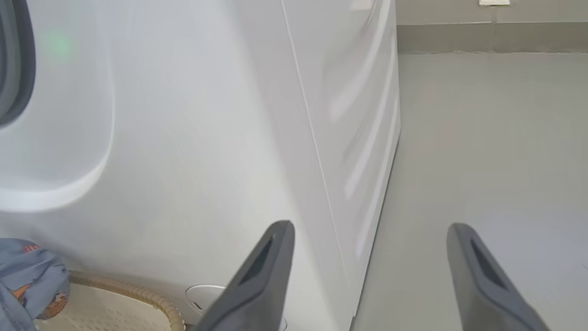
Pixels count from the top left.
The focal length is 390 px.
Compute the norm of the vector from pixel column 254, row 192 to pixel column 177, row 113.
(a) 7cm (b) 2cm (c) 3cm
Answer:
(a)
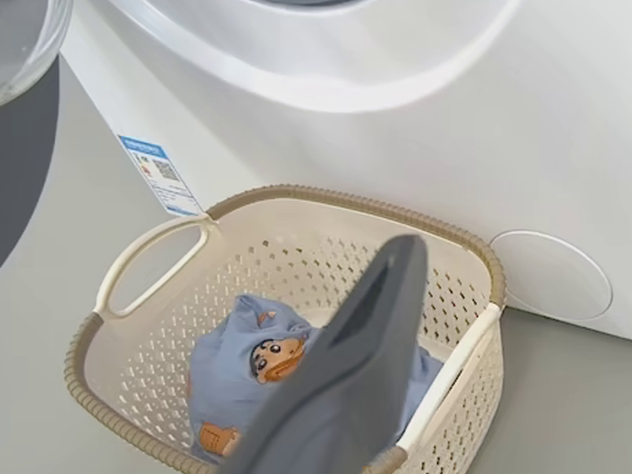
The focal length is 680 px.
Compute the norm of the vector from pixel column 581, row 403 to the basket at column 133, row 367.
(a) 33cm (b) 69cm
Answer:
(a)
